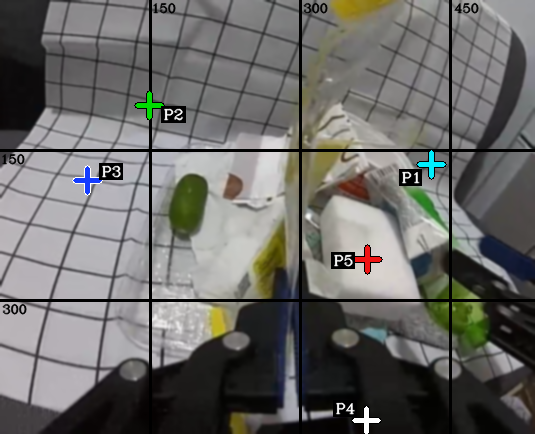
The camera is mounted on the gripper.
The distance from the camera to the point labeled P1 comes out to 0.504 m.
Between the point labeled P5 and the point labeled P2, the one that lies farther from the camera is the point labeled P2.
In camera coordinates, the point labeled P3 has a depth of 0.306 m.
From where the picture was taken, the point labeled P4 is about 0.052 m away.
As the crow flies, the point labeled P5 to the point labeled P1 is 0.362 m.
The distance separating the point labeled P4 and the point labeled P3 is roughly 0.337 m.
